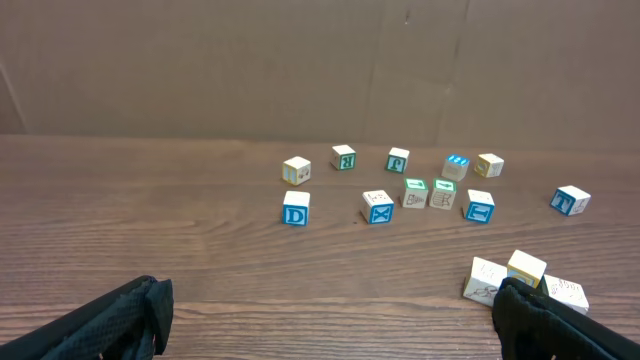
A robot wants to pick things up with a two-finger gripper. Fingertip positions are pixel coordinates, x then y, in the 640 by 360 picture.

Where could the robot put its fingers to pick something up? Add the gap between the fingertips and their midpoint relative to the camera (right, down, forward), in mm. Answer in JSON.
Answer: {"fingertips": [[426, 189], [453, 210]], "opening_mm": 57, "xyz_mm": [166, 26, 455]}

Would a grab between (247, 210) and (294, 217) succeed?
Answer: No

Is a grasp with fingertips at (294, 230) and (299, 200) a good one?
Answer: Yes

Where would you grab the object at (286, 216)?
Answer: [[276, 212], [317, 216]]

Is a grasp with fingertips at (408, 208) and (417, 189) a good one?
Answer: Yes

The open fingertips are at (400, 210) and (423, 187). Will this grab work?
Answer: Yes

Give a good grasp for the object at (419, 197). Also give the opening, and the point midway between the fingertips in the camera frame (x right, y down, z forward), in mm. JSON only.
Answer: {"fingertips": [[392, 185], [430, 214]], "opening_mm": 80, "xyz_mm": [124, 25, 451]}

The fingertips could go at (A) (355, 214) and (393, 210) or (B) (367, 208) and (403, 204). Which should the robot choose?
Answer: A

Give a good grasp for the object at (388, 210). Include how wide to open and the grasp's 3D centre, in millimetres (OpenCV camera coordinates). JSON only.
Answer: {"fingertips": [[352, 213], [400, 215]], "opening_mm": 62, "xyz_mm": [70, 42, 414]}

